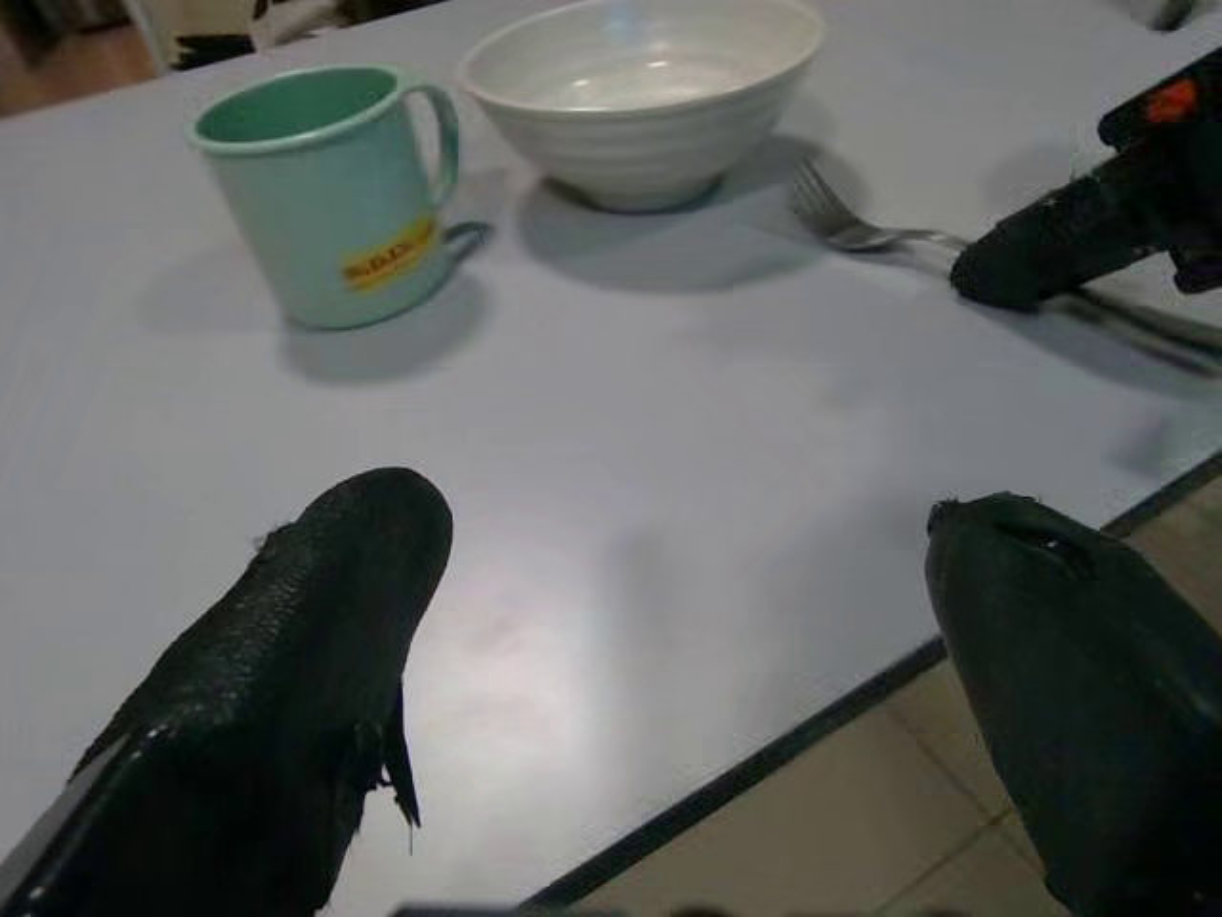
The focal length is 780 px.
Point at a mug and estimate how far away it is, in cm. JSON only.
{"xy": [312, 153], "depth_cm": 26.2}
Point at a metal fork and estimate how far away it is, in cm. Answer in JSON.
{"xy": [1186, 342], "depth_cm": 25.1}
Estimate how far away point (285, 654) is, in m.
0.063
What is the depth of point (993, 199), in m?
0.331
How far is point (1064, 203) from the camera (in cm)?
23.5
